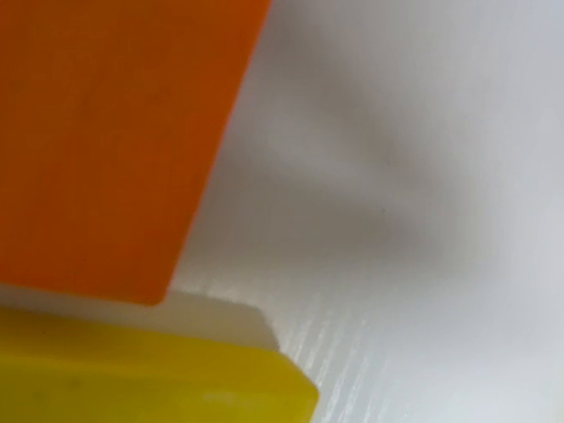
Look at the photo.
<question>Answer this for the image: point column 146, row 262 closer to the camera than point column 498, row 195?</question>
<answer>yes</answer>
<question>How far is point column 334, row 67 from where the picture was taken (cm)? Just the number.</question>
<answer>9.5</answer>
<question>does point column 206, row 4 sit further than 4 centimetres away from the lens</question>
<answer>yes</answer>
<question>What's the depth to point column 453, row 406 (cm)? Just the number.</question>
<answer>13.9</answer>
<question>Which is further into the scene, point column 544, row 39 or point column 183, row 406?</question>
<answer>point column 544, row 39</answer>
